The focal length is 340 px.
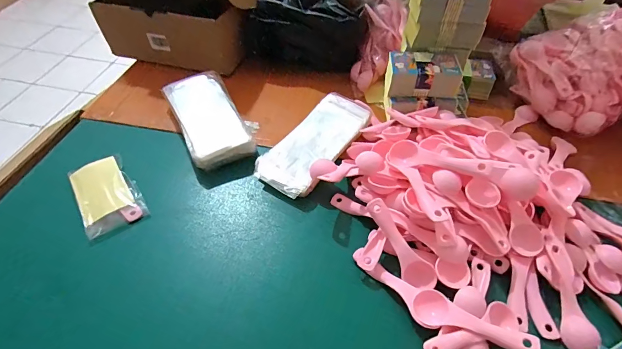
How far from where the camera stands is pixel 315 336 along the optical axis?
0.38 m

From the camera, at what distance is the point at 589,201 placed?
471 mm

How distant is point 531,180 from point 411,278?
0.555 feet

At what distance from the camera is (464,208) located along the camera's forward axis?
388 mm

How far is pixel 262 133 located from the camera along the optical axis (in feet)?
1.77

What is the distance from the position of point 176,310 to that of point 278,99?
359 mm

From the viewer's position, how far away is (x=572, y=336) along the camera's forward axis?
345 mm

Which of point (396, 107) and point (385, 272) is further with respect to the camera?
point (396, 107)

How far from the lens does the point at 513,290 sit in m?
0.38

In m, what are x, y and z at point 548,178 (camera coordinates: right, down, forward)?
(0.289, 0.005, 0.419)

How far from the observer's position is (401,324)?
0.35 m

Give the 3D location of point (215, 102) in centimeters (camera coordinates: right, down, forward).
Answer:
(-14.3, -10.8, 51.8)

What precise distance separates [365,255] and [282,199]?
138 mm

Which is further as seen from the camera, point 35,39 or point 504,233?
point 35,39

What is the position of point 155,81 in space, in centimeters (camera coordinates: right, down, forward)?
(-27.7, -16.7, 61.4)

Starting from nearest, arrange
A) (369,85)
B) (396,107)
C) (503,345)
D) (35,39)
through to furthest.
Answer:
1. (503,345)
2. (396,107)
3. (369,85)
4. (35,39)

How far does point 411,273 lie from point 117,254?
1.168 ft

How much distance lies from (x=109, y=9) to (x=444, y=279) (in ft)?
2.14

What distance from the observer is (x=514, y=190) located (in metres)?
0.38

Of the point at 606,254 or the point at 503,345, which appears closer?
the point at 503,345

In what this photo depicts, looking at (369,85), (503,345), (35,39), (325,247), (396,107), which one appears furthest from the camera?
(35,39)

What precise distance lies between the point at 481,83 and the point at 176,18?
513 millimetres

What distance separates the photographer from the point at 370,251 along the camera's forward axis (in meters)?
0.39
